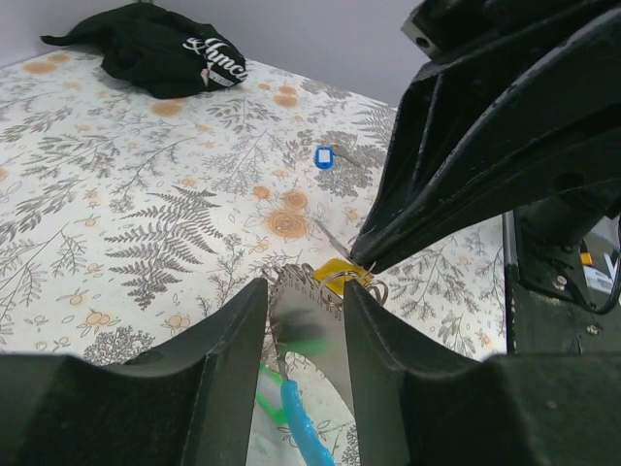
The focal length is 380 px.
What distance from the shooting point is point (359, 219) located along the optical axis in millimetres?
421

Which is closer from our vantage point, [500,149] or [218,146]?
[500,149]

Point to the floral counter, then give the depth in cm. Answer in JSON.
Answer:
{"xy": [115, 194], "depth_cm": 38.2}

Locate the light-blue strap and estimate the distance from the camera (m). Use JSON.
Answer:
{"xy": [296, 422], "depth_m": 0.230}

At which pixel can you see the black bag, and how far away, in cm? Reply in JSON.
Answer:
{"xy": [146, 53], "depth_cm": 50.8}

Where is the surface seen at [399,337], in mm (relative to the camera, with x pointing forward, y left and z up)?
(88, -20, -23)

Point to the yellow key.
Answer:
(338,267)

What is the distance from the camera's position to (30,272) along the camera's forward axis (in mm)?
303

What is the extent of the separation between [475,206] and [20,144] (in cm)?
48.1

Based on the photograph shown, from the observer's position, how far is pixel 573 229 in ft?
1.340

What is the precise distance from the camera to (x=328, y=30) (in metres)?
0.657

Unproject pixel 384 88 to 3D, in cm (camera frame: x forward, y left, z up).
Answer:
(67.9, -13.0, 26.9)

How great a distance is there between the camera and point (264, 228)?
0.386 metres

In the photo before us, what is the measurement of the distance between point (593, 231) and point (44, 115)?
27.83 inches

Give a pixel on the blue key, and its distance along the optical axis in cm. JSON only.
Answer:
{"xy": [324, 157], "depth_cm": 49.3}

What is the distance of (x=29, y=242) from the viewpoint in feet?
1.061

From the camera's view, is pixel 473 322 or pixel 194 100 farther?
pixel 194 100

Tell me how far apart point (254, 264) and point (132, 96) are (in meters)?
0.344

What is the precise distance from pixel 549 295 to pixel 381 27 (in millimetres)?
496

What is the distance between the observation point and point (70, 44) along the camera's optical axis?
1.944 ft

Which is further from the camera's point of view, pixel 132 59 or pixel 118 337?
pixel 132 59

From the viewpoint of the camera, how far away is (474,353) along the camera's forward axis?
32.3 cm
